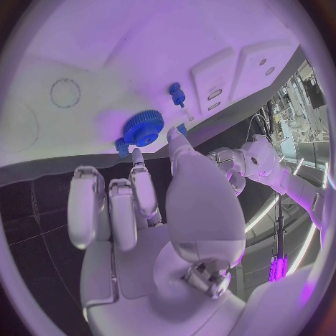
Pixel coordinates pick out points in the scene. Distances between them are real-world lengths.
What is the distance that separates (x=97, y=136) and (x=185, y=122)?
16.0cm

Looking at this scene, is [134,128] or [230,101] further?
[230,101]

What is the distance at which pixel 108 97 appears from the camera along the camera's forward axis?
0.07 m

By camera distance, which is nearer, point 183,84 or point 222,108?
point 183,84

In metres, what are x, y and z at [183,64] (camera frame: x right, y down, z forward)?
(0.015, -0.074, 0.067)

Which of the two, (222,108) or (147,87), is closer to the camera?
(147,87)

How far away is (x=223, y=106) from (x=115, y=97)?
0.685 feet

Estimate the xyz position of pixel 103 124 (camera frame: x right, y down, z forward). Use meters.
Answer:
(-0.071, -0.039, 0.089)

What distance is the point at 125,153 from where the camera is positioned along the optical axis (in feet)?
0.46

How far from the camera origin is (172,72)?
2.85 inches

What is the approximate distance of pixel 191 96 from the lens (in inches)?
4.55

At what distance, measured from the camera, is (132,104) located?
8.7 cm

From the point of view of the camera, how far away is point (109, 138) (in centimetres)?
11.6

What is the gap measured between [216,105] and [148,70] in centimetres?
14.3

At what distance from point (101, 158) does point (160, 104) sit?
0.15 meters

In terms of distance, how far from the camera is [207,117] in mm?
216

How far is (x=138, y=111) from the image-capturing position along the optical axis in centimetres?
10.2

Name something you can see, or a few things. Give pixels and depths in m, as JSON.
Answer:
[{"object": "toothed gear", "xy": [144, 127], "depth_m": 0.113}]
